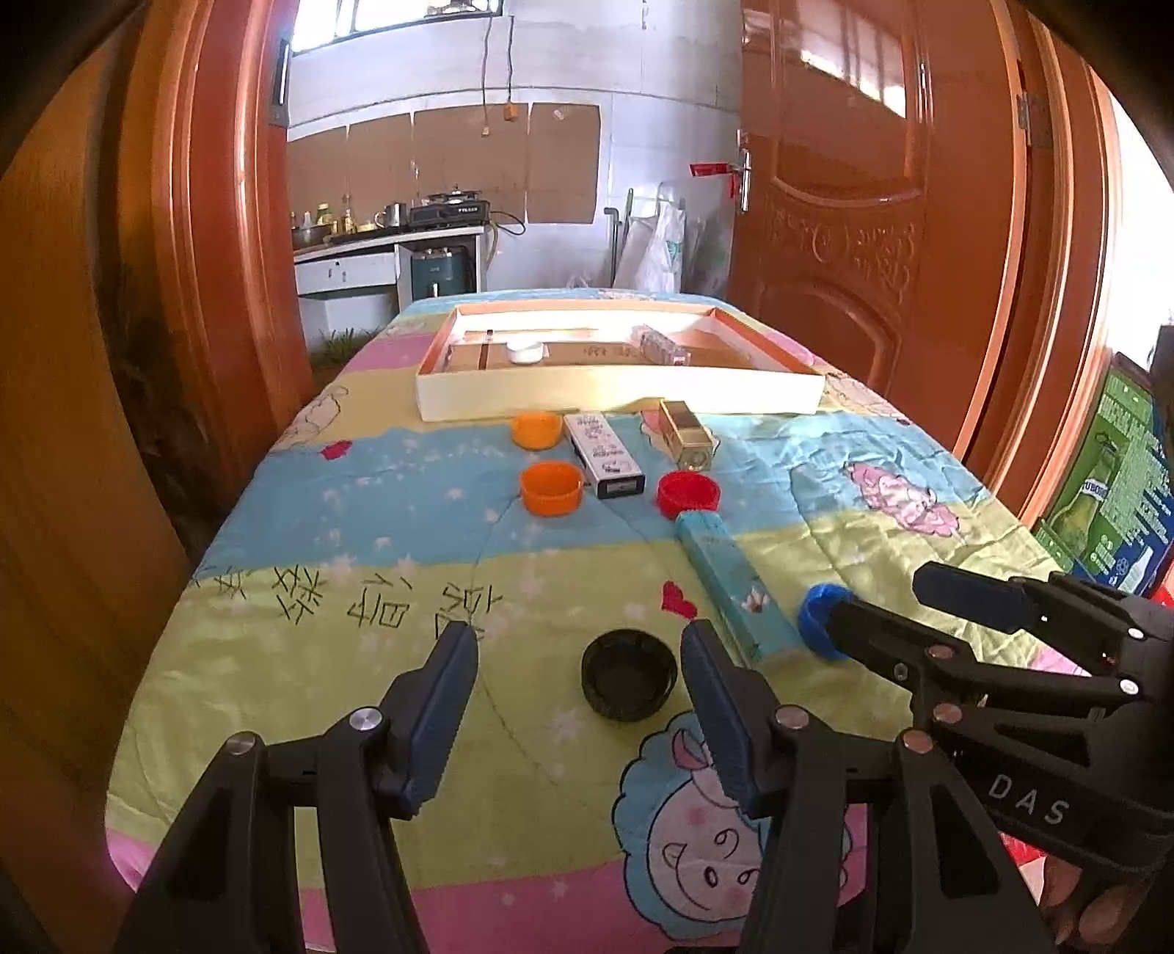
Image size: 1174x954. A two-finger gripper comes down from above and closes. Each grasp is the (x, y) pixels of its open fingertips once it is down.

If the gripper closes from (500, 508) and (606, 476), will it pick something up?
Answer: No

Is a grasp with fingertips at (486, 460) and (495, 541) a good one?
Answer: No

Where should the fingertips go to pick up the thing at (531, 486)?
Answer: [[543, 456], [561, 535]]

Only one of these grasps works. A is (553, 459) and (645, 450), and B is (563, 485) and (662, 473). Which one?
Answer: A

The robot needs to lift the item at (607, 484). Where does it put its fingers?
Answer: [[548, 456], [648, 450]]

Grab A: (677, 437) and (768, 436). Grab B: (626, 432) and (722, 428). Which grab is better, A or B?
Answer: B

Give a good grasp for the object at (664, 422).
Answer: [[631, 440], [723, 433]]

